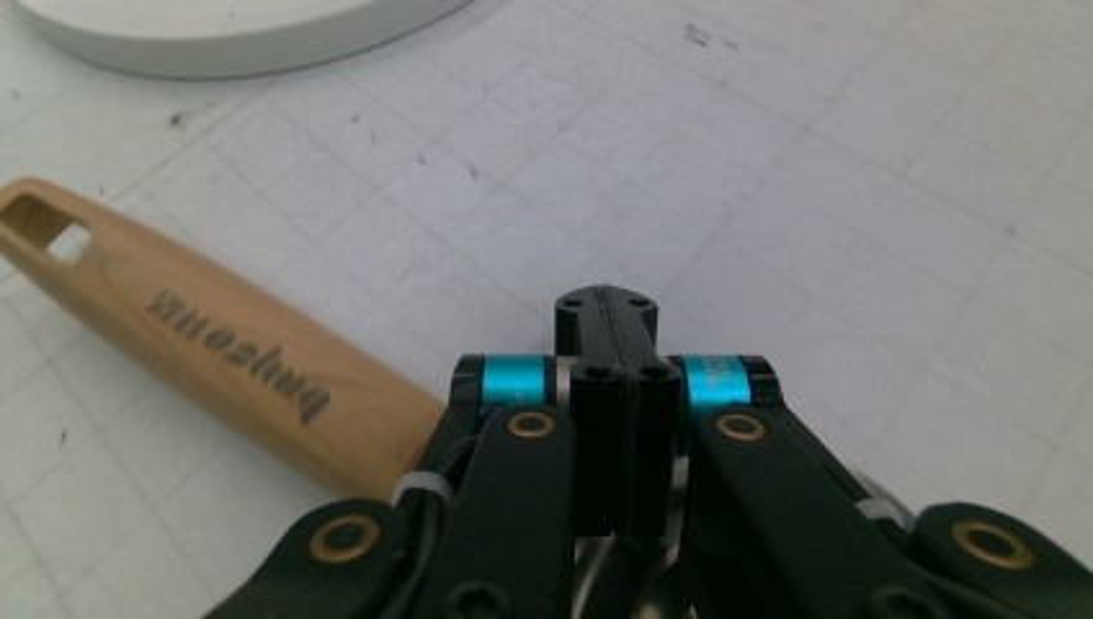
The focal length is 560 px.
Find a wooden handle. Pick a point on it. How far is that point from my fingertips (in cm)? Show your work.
Where the fingertips would meet: at (594, 346), depth: about 11.4 cm
Wooden handle: at (323, 406), depth: about 9.8 cm
Ahead = object depth - fingertip depth = 9.8 - 11.4 = -1.6 cm
Right of the fingertips: about -4.9 cm
Down from the fingertips: about 1.0 cm
Total distance = sqrt(ahead^2 + right^2 + down^2) = sqrt((-1.6)^2 + (-4.9)^2 + 1.0^2) = 5.3 cm
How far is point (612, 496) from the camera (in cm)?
7.7
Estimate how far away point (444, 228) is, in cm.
13.4
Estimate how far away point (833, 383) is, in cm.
11.0
